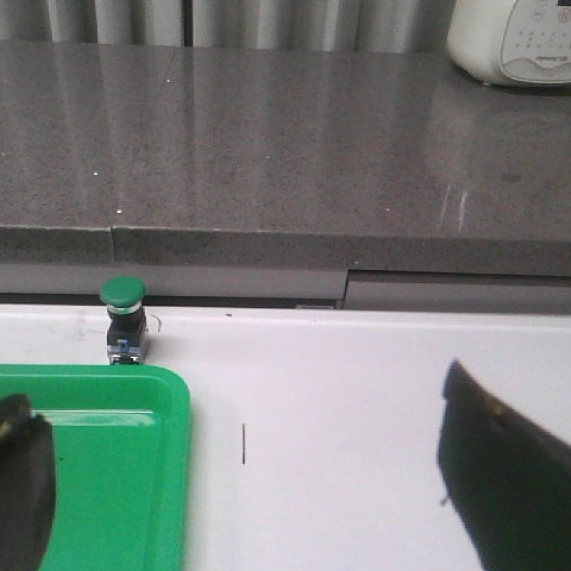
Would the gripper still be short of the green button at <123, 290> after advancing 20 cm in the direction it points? yes
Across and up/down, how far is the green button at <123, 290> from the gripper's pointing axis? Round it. left by 9 cm, down by 12 cm
